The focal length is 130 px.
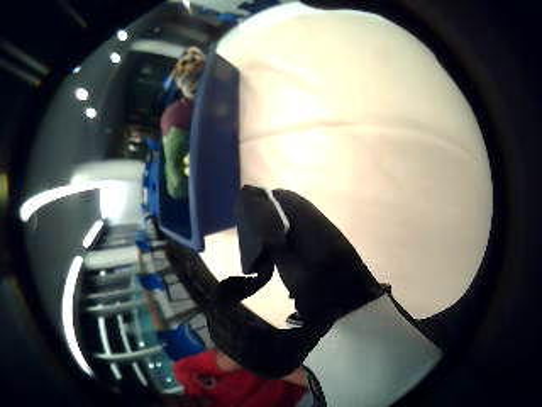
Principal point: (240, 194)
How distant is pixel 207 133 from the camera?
0.592 ft

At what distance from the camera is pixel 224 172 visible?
0.204m

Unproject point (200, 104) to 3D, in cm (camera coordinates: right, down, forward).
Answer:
(-5.5, -12.5, 15.4)

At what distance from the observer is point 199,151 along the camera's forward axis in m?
0.159

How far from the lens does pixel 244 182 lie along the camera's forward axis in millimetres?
225

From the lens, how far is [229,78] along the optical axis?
203 mm

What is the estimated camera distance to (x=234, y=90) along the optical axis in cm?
21.5

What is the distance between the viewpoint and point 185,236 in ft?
0.600

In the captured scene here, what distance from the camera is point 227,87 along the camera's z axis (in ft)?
0.662

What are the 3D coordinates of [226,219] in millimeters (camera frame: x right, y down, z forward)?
(-23, 39, 202)

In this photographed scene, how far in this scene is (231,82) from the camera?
20.6 centimetres

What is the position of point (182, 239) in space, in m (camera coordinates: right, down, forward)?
(-0.089, 0.068, 0.182)
